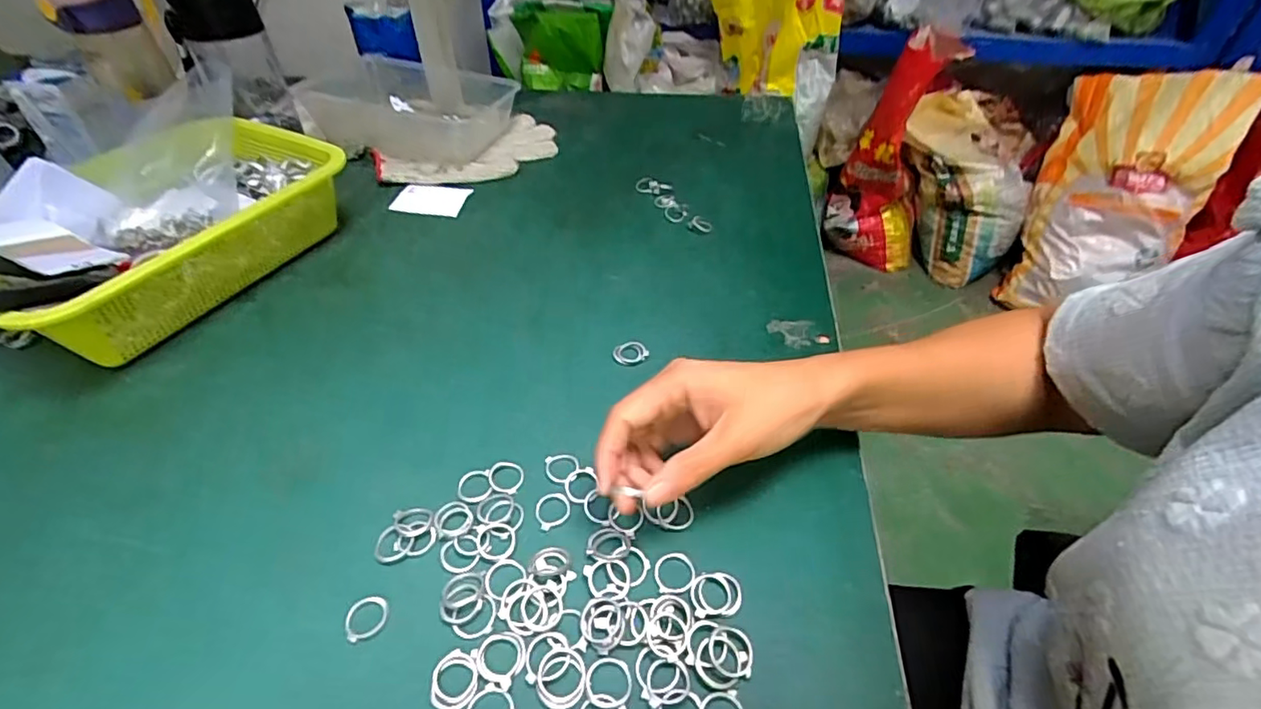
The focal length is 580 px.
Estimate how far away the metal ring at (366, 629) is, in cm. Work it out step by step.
Opposite edges: (366, 596), (366, 640)
Actual size ≈ 2.2 cm
Size in the image = 640 − 596 = 44 px
Depth = focal length × actual size / size in the image = 580 × 2.2 / 44 = 29.0 cm
